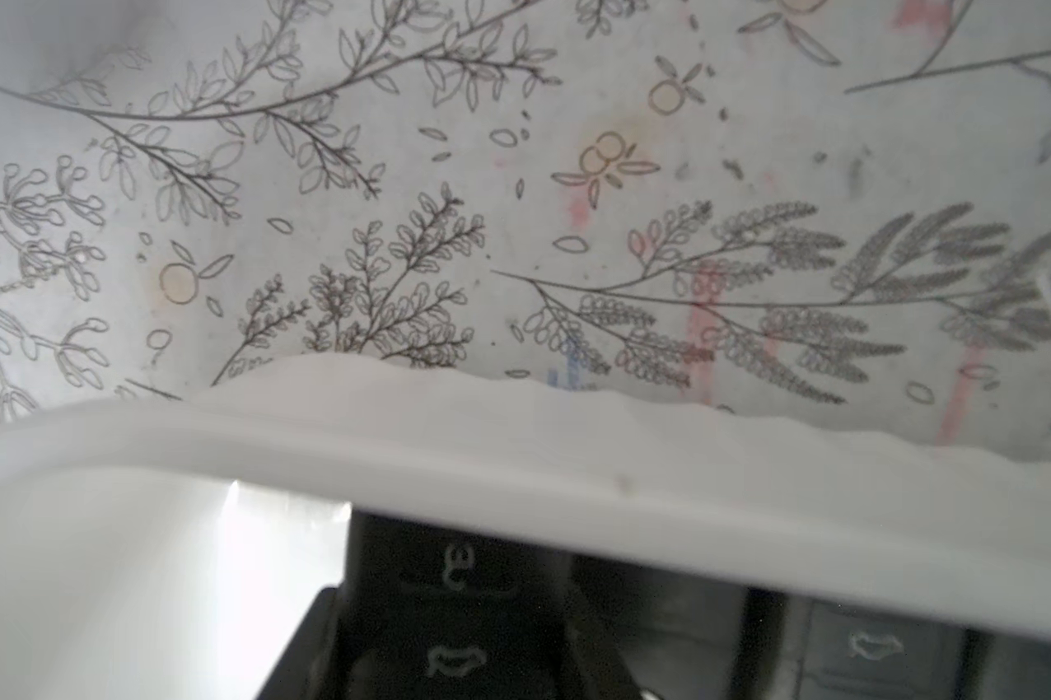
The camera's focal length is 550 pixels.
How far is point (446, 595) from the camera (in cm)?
7.3
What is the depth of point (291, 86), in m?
0.114
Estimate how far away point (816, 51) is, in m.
0.099
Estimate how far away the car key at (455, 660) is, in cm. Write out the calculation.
True size ~ 2.9 cm
Opposite edges: (342, 652), (556, 668)
Size in the image = sqrt((556 - 342)**2 + (668 - 652)**2) = 215 px
Depth = focal length * true size / size in the image = 550 * 2.9 / 215 = 7.4 cm
